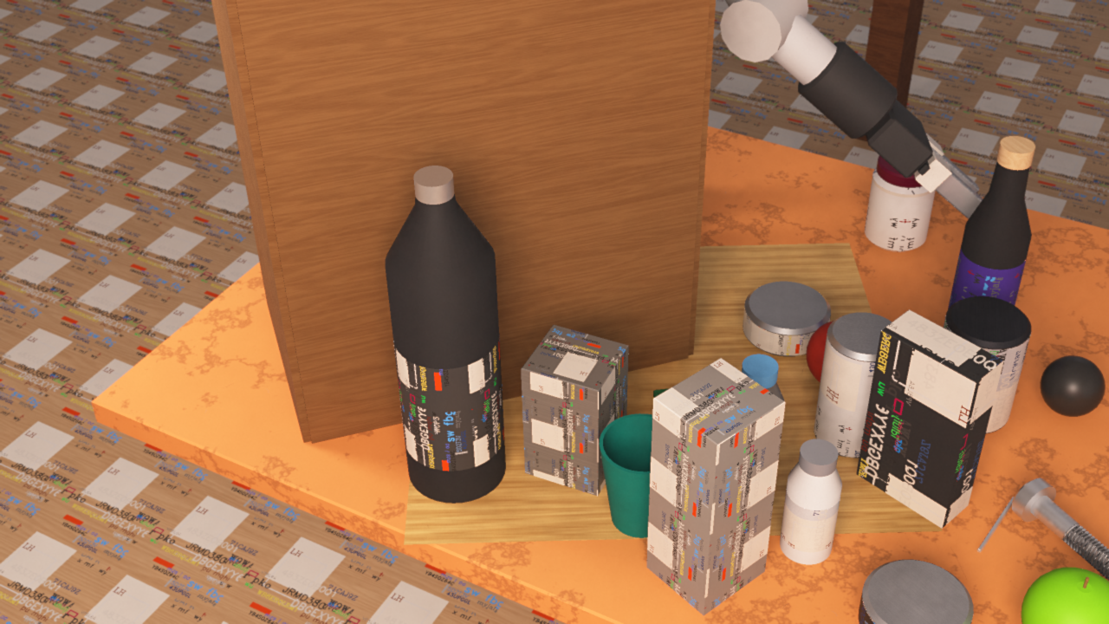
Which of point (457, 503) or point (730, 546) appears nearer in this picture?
point (730, 546)

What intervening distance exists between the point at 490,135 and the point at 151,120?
2.050m

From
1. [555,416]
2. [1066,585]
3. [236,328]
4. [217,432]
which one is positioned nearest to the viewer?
[1066,585]

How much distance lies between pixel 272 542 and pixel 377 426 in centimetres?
81.6

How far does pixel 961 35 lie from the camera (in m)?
3.241

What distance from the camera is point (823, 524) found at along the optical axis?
111.6 centimetres

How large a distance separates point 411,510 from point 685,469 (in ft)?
0.932

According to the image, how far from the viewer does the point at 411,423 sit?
1.165m

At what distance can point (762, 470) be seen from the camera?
1048 millimetres

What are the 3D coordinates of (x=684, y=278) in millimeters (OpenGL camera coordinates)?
(122, 31, -1290)

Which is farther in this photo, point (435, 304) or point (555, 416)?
point (555, 416)

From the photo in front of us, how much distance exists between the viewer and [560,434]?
1.182m

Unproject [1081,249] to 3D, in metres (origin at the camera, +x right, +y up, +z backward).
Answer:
(0.571, 0.068, -1.488)

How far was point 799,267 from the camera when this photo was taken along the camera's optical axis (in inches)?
57.83

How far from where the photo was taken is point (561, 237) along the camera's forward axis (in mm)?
1215

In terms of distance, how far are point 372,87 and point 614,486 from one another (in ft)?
1.238

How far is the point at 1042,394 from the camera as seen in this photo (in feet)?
4.175

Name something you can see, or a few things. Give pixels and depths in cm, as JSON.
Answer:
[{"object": "bottle", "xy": [997, 230], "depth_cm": 125.1}, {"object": "box", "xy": [712, 484], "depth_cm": 101.2}]
